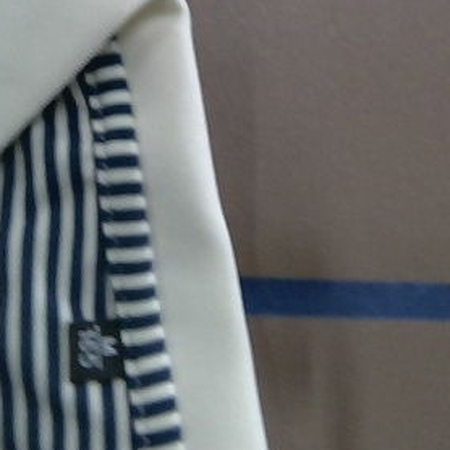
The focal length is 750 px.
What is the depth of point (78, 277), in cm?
18.4
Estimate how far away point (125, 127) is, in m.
0.184
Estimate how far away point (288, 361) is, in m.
0.195
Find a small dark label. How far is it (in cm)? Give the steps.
Pixel: (94, 339)
Edge pixels: (94, 321), (98, 379)
Apparent size = √((98 - 94)² + (379 - 321)²) = 58 px
Actual size ≈ 1.4 cm
Distance from the camera = focal length × actual size / apparent size = 750 × 1.4 / 58 = 18.1 cm
